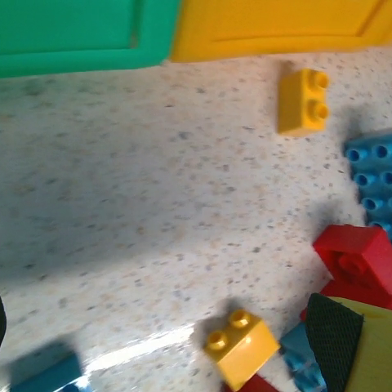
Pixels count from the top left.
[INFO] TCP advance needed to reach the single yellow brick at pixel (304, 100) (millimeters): 102
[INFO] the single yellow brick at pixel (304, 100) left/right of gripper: right
